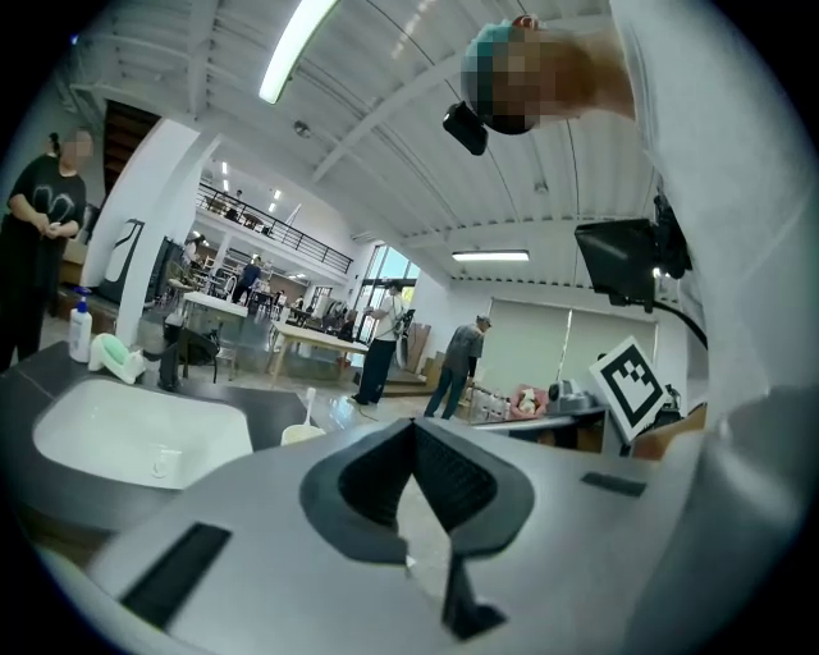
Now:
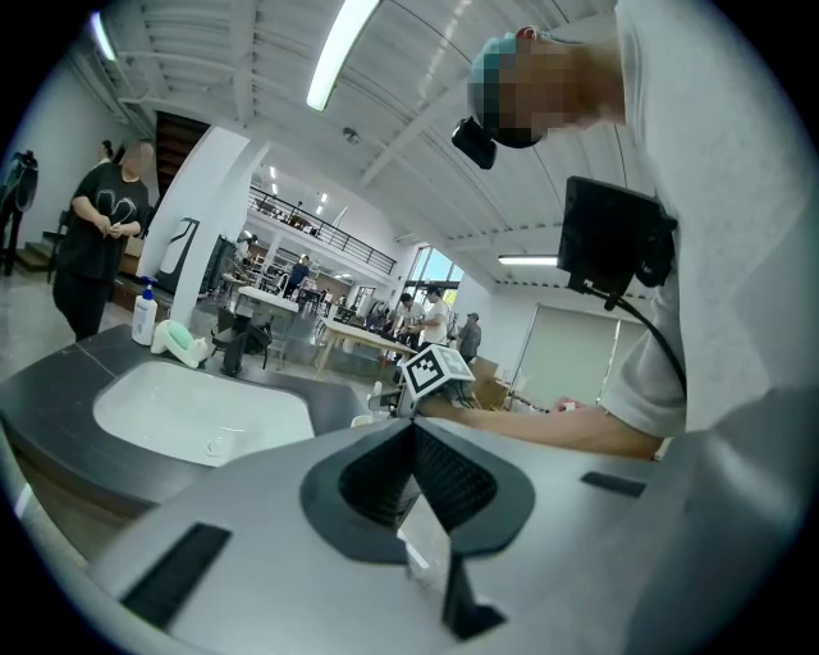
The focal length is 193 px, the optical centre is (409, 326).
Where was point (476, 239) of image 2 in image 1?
[430, 237]
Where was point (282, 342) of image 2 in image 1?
[232, 350]
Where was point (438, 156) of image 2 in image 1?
[391, 152]
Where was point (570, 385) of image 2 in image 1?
[526, 373]
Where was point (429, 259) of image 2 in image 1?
[385, 256]
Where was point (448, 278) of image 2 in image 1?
[405, 275]
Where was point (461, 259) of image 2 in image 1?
[417, 256]
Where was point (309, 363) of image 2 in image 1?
[263, 371]
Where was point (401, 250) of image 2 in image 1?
[357, 248]
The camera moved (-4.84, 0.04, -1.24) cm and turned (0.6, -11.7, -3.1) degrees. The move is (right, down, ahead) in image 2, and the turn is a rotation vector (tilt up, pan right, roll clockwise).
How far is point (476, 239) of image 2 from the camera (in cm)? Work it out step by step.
In image 1: (430, 237)
Lens distortion: small
Corrected for the turn = (430, 237) rotated by (-0.6, 11.7, 3.1) degrees = (476, 238)
Parallax in y = 238 − 239 = -1 px, too small to triangulate
Estimated depth ≈ 283.6 cm
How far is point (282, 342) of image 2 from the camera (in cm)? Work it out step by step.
In image 1: (232, 350)
Lens distortion: too large to triangulate
Estimated depth ≈ 207.3 cm
